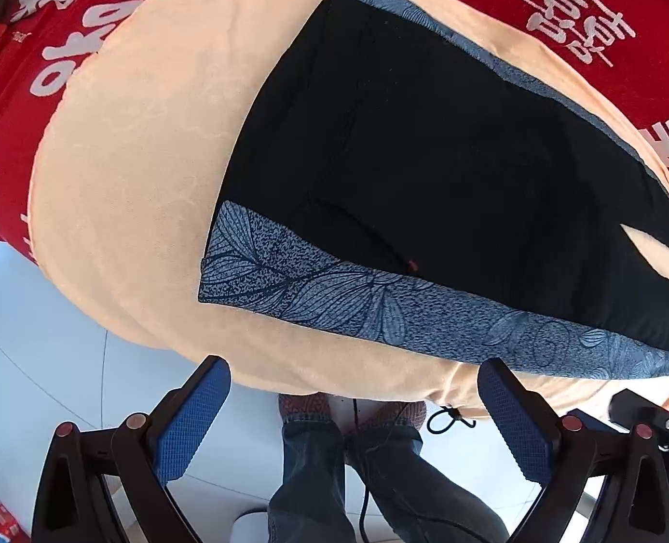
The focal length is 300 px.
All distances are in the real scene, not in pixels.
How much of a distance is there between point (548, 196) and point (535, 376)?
0.173m

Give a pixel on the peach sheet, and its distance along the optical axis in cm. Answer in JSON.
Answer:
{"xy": [123, 175], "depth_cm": 18.9}

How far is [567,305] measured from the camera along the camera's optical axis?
0.206 metres

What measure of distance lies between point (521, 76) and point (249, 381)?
46.7 centimetres

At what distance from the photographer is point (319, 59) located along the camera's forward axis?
19.2cm

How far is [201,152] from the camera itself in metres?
0.194

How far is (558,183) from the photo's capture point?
21.6 cm

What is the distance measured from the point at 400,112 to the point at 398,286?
0.434 ft

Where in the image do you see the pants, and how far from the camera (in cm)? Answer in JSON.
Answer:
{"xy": [446, 161], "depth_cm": 20.3}

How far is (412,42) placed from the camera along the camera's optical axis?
0.220m

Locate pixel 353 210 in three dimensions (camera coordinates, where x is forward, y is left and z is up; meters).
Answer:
(0.185, -0.012, 0.039)

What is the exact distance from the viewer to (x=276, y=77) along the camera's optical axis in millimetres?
181

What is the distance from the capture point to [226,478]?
25.17 inches

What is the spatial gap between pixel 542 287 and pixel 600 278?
84mm

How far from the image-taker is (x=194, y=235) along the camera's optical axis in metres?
0.198

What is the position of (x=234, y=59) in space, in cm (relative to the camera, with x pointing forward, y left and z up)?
(20.1, 9.1, 18.6)
